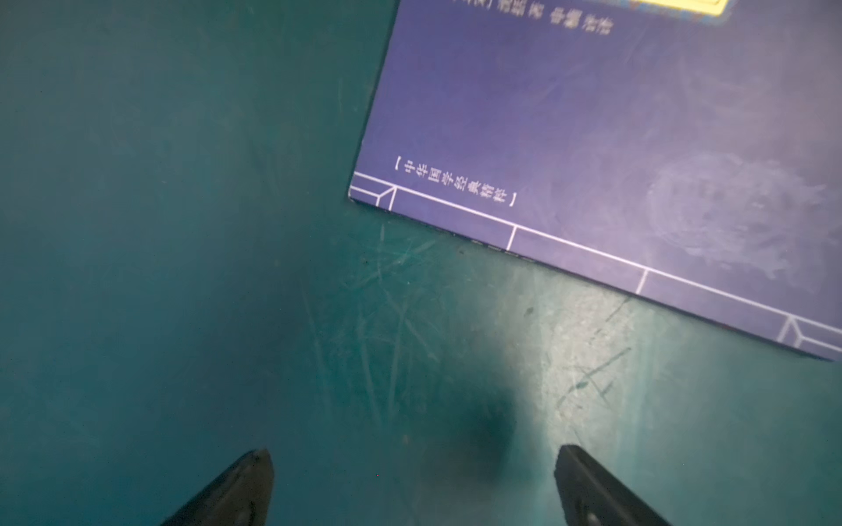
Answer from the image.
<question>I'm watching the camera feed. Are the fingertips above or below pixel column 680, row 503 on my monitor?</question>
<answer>above</answer>
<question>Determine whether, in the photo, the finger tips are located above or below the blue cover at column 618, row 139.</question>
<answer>below</answer>
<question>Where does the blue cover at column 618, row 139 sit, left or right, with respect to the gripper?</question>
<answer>right</answer>
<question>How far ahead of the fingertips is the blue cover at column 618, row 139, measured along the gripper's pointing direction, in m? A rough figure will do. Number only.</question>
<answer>0.06</answer>
